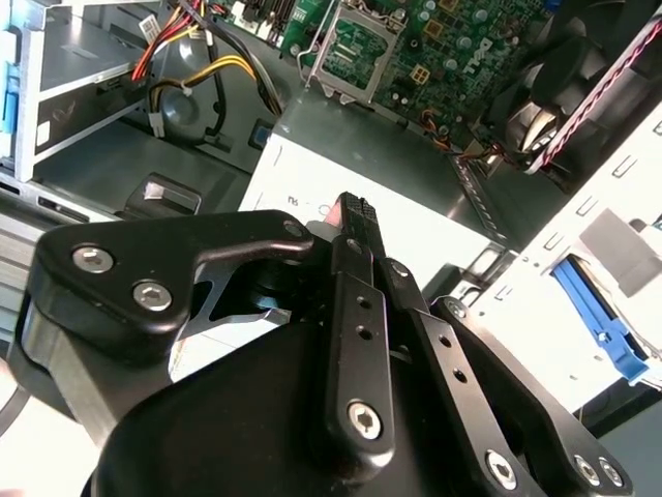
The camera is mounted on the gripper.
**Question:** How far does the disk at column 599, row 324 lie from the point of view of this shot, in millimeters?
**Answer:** around 299 mm

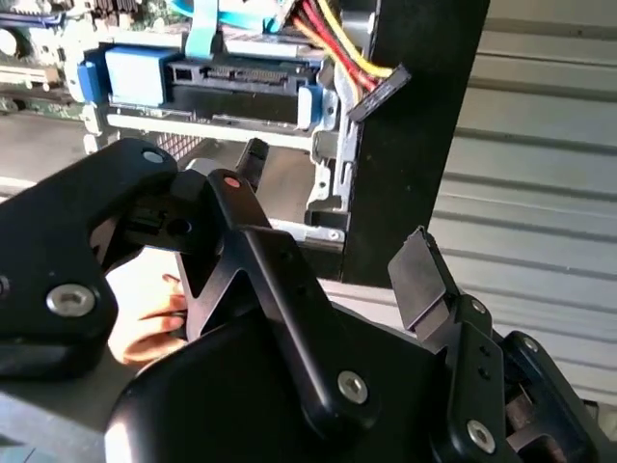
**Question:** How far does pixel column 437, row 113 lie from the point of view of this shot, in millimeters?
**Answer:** around 143 mm

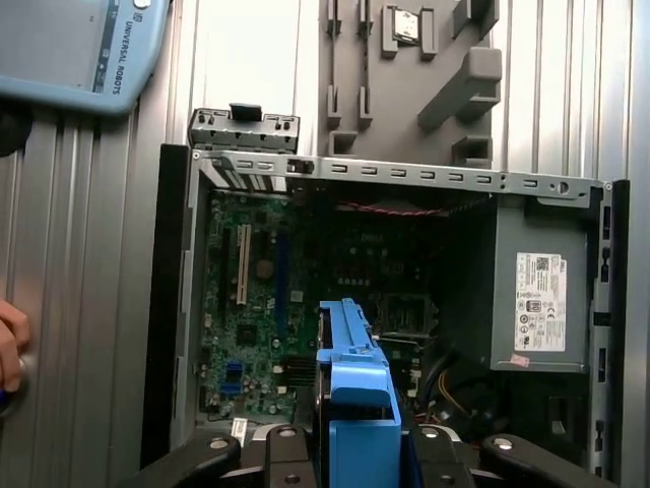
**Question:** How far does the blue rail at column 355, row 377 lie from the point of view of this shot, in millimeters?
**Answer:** around 119 mm

